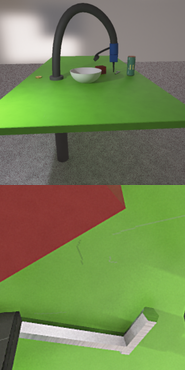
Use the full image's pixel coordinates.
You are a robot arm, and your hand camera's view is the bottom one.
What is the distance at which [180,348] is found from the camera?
20.3cm

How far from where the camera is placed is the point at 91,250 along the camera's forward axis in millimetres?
137

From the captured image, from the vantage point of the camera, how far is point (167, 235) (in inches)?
5.22

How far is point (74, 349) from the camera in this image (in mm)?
195

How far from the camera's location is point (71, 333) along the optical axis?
0.171 metres
